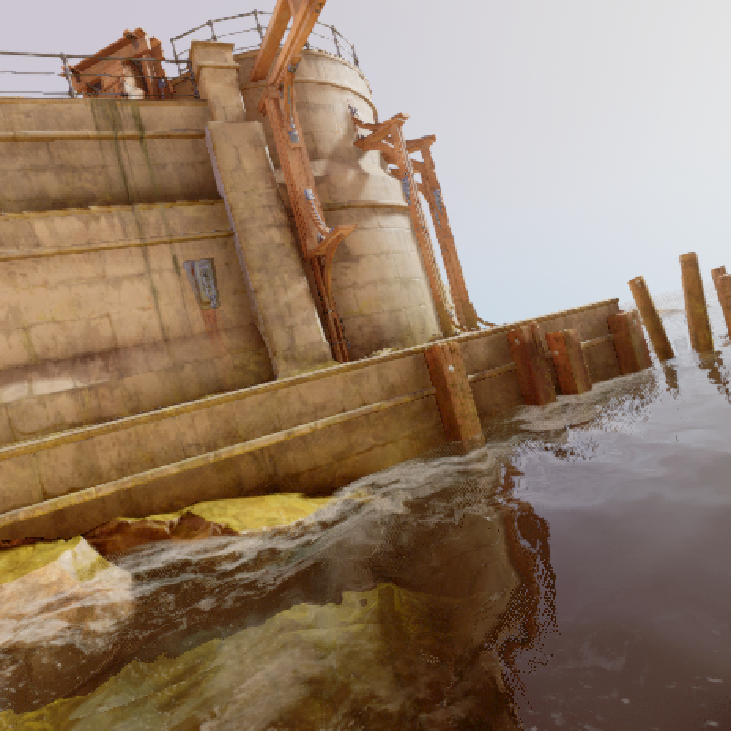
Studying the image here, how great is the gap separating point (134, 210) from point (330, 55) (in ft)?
19.4

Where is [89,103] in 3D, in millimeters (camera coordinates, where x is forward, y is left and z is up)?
(9038, 5037, 4783)

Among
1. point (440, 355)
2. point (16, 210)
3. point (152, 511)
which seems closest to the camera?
point (152, 511)

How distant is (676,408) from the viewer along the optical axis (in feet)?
33.3

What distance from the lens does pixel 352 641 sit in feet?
11.0

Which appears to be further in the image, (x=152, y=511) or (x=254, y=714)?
(x=152, y=511)

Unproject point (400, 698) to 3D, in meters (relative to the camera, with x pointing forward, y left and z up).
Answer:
(2.96, -0.20, -1.93)

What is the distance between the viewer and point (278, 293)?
9443 millimetres

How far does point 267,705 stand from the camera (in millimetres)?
2908

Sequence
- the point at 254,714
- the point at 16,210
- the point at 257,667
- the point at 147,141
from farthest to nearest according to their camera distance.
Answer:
the point at 147,141, the point at 16,210, the point at 257,667, the point at 254,714

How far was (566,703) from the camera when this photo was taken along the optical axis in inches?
125

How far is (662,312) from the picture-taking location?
35.2 metres

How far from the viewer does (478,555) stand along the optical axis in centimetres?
566

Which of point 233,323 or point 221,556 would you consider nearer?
point 221,556

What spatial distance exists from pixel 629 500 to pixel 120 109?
34.6 ft

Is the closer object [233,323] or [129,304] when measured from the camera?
[129,304]

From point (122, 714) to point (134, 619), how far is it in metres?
2.27

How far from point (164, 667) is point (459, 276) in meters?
9.84

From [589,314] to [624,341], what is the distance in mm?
802

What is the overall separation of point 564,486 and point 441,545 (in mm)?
2227

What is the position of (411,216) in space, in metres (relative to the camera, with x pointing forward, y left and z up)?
(10.86, -1.00, 3.23)

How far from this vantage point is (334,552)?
635 centimetres

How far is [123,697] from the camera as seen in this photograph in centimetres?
457
